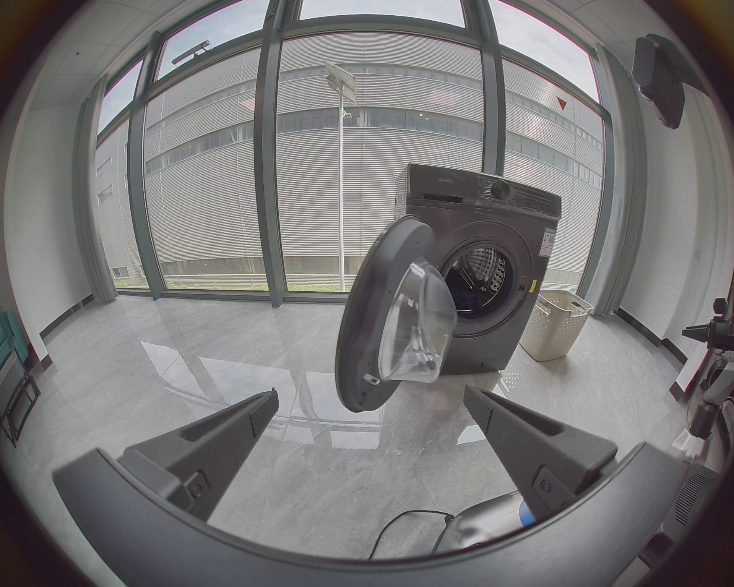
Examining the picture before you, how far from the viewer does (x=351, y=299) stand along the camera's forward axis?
0.876 feet

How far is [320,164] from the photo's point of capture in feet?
3.711

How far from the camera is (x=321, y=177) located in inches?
45.96

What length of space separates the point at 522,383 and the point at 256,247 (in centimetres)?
189.4

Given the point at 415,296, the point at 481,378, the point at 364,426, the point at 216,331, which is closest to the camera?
the point at 415,296

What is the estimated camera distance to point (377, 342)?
0.994 ft

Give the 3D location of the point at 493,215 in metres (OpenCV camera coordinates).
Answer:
(0.399, -0.242, 0.532)

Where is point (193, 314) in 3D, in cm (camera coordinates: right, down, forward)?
(-136.4, 17.5, 124.8)

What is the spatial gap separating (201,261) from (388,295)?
6.200 feet

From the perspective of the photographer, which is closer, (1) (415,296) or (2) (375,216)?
(1) (415,296)

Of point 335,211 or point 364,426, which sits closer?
point 364,426

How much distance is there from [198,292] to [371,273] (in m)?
1.956

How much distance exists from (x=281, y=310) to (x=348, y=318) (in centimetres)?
125.7

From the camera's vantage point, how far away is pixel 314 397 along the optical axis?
2.425 feet

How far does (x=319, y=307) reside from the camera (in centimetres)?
141.2

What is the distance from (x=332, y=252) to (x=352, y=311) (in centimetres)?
119.7

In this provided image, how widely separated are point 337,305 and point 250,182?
110.2 centimetres

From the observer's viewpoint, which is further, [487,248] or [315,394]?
[315,394]

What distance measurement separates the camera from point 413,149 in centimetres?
107.2

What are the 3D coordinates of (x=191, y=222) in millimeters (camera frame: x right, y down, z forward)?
(-1454, -587, 1260)

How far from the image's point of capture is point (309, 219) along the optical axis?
1295 mm

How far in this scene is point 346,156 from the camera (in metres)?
1.107

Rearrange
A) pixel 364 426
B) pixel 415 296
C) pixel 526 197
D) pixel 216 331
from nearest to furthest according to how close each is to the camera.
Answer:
1. pixel 415 296
2. pixel 526 197
3. pixel 364 426
4. pixel 216 331
